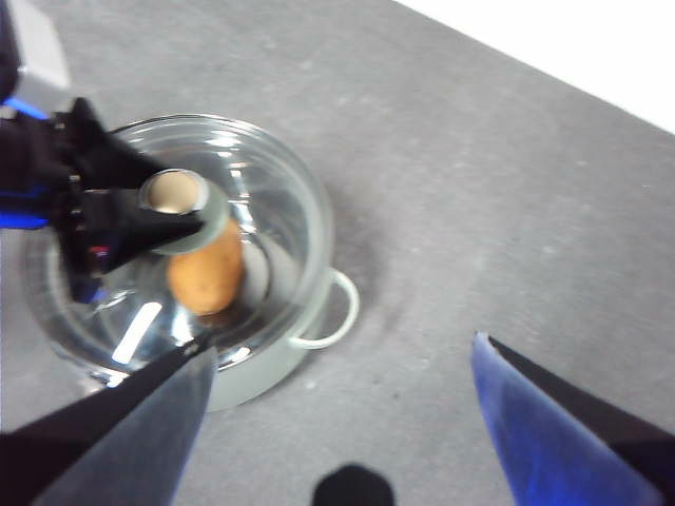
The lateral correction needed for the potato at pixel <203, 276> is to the left.
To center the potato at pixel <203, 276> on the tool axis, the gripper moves 5 in to the left and 4 in down.
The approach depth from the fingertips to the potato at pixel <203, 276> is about 10 in.
